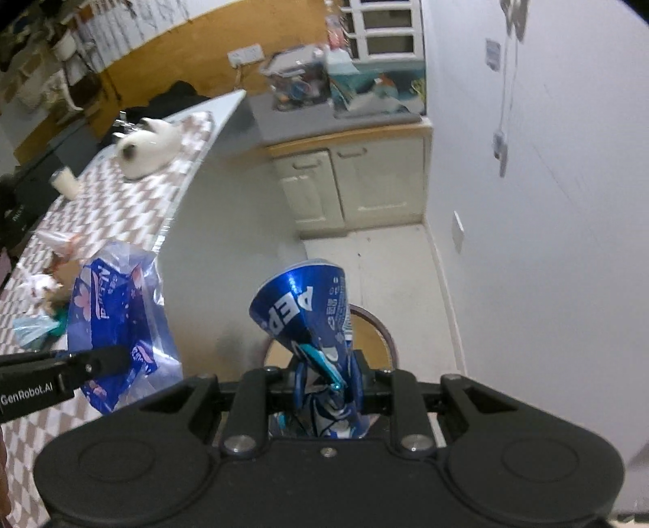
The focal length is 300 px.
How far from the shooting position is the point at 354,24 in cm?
63.6

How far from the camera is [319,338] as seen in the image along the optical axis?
12.1cm

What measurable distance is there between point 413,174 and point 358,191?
22.5 centimetres

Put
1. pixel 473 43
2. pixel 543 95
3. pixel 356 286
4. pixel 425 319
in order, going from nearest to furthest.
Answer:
1. pixel 543 95
2. pixel 473 43
3. pixel 425 319
4. pixel 356 286

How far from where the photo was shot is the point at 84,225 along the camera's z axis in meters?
0.507

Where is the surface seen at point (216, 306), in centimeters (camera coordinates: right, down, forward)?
(-21.7, 4.5, 54.3)

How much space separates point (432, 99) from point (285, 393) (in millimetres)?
991

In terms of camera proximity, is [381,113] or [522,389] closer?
[522,389]

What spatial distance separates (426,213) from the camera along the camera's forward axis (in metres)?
1.207

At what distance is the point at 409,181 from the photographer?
1.100 m

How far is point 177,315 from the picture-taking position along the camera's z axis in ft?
1.368

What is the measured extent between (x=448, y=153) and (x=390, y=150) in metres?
0.258

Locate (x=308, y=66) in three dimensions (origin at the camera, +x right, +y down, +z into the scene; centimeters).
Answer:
(-8.6, -79.6, 90.3)

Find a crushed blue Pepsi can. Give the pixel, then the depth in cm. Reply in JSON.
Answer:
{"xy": [312, 313], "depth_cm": 12.7}

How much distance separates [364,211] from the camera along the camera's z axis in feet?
4.039

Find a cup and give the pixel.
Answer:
(65, 183)

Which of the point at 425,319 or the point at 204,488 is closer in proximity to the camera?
the point at 204,488

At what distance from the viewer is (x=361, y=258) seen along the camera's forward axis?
4.098ft

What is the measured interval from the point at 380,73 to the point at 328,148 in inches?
12.62
